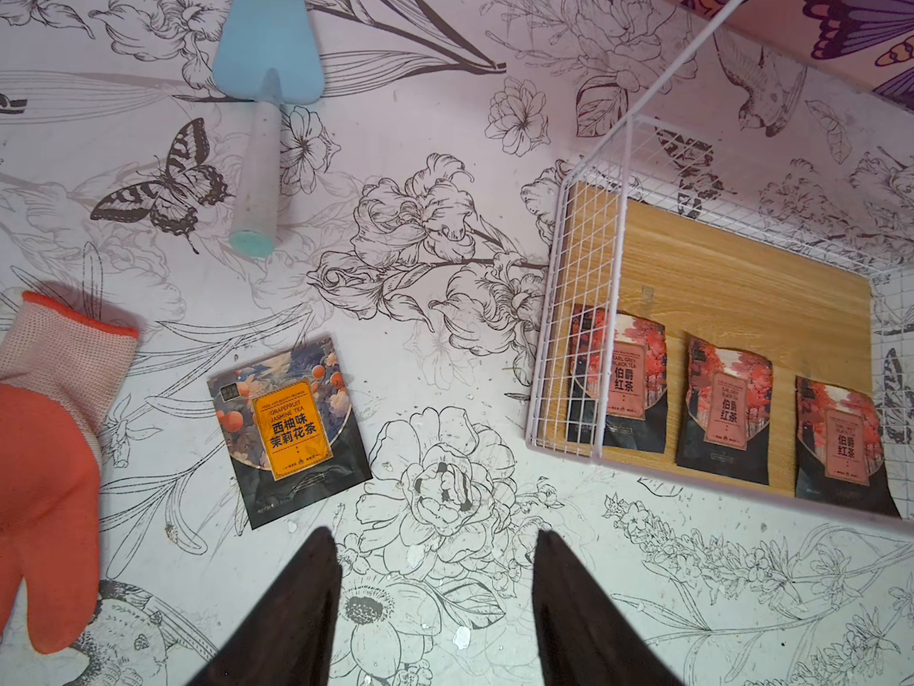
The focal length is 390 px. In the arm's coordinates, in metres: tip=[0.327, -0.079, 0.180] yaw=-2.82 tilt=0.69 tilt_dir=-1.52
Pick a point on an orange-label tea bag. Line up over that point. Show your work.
Orange-label tea bag: at (288, 420)
Spot straight below the gripper: (384, 464)
Gap right in the image ~ -0.061 m
Gap up in the image ~ 0.028 m
Image right, in the arm's axes = (cos(yaw), sin(yaw)) = (cos(-2.82), sin(-2.82)) = (-0.949, -0.316)
Image up, in the arm's axes = (-sin(yaw), cos(yaw)) = (0.316, -0.949)
Move = gap right * image right + gap up * image up = -0.061 * (-0.949, -0.316) + 0.028 * (0.316, -0.949) = (0.067, -0.007) m
New position = tip + move = (0.327, -0.079) + (0.067, -0.007) = (0.394, -0.086) m
Distance to move = sqrt(0.067**2 + (-0.007)**2) = 0.067 m
Already lined up (within 0.02 m)? 0.067 >= 0.02, so no
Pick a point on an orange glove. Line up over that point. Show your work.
Orange glove: at (0, 457)
Spot straight below the gripper: (384, 464)
Gap right in the image ~ -0.208 m
Gap up in the image ~ 0.010 m
Image right, in the arm's axes = (cos(yaw), sin(yaw)) = (cos(-2.82), sin(-2.82)) = (-0.949, -0.316)
Image up, in the arm's axes = (-sin(yaw), cos(yaw)) = (0.316, -0.949)
Move = gap right * image right + gap up * image up = -0.208 * (-0.949, -0.316) + 0.010 * (0.316, -0.949) = (0.201, 0.056) m
New position = tip + move = (0.327, -0.079) + (0.201, 0.056) = (0.528, -0.023) m
Distance to move = sqrt(0.201**2 + 0.056**2) = 0.209 m
Already lined up (within 0.02 m)? 0.209 >= 0.02, so no
